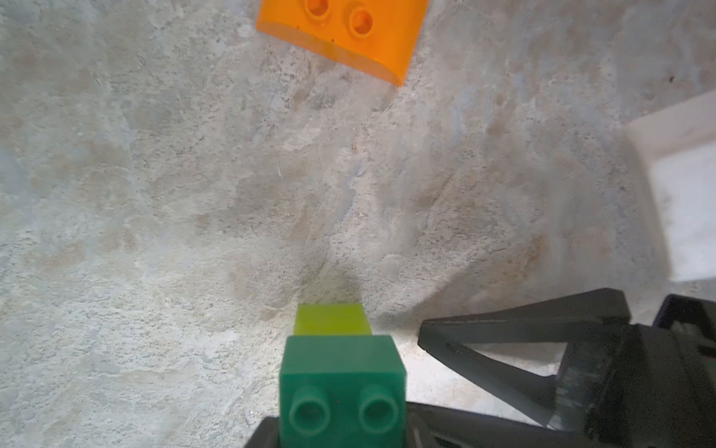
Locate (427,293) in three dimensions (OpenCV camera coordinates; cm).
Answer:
(3.3, 3.1, 15.6)

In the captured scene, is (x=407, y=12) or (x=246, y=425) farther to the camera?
(x=246, y=425)

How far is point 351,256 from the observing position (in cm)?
14.9

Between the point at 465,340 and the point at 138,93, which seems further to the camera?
the point at 465,340

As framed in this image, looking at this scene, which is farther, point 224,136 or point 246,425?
point 246,425

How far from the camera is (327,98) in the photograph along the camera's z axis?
0.448ft

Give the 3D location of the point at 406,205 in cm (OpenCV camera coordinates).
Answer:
(2.1, -0.7, 14.8)

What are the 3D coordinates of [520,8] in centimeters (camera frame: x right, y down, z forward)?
(6.4, -7.9, 13.7)

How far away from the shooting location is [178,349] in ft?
0.48

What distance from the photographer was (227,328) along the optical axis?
0.15 metres

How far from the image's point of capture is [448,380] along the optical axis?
0.544 ft

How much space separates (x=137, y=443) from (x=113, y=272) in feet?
0.27

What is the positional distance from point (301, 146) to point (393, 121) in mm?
40

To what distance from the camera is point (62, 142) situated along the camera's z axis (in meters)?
0.13

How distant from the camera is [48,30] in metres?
0.12

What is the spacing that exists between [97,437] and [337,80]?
19.4 cm

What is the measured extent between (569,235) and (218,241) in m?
0.16

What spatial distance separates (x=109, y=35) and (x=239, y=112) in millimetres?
51

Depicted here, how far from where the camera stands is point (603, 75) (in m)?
0.14

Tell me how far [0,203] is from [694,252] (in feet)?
0.73

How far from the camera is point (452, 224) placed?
0.15 metres
